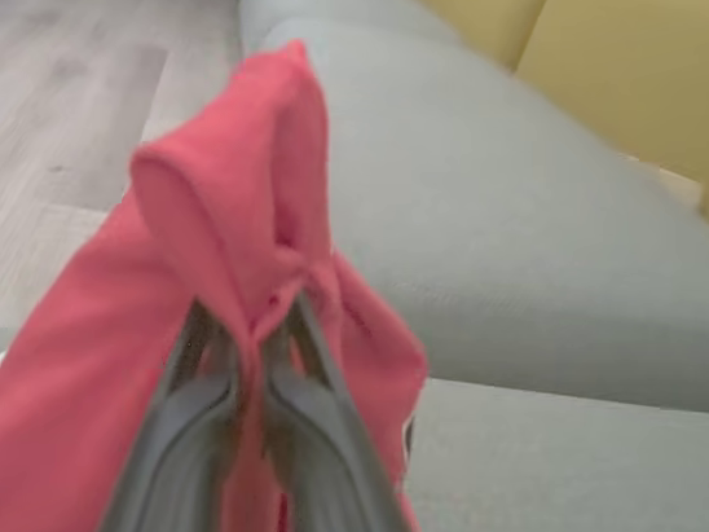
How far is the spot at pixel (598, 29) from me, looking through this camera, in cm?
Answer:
133.6 cm
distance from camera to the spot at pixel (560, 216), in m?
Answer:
0.731 m
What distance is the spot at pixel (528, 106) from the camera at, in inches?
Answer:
44.8 in
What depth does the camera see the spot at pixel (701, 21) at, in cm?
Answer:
108.5 cm
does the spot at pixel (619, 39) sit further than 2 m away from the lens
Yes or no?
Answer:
no
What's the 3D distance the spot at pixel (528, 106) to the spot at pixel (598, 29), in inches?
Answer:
13.4 in
